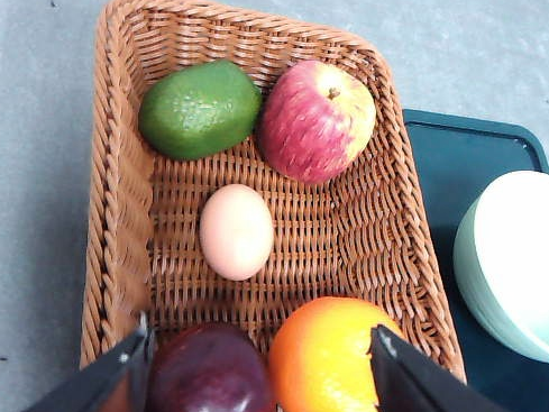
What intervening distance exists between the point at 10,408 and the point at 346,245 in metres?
0.218

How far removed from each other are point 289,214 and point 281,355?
0.113m

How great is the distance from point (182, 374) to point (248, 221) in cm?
9.8

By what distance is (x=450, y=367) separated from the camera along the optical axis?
28.2 cm

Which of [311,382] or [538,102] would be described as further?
[538,102]

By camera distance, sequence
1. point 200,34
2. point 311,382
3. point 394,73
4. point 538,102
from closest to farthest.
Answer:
point 311,382, point 200,34, point 394,73, point 538,102

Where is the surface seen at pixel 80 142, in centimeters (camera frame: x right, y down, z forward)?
(-12.5, -4.1, 33.0)

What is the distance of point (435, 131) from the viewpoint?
44.6 cm

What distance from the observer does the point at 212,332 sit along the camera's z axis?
242mm

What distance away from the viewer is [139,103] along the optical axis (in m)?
0.326

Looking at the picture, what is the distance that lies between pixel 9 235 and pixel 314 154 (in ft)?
0.605

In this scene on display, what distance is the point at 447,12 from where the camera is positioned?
0.534 metres

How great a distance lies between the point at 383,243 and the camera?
0.329m

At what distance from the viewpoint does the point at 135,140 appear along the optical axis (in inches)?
11.73

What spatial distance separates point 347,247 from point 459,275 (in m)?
0.081

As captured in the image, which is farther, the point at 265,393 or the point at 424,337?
the point at 424,337

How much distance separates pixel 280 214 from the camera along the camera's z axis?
1.135ft

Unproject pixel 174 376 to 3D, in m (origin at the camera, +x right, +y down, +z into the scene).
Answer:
(-0.044, 0.076, 0.224)

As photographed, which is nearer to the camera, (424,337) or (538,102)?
(424,337)

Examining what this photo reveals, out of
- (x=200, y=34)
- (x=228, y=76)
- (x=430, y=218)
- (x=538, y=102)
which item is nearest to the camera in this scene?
(x=228, y=76)

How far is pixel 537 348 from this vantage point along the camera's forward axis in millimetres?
319

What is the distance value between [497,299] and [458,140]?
178mm

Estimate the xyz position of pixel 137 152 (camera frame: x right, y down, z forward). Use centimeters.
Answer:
(-8.1, -3.2, 30.1)
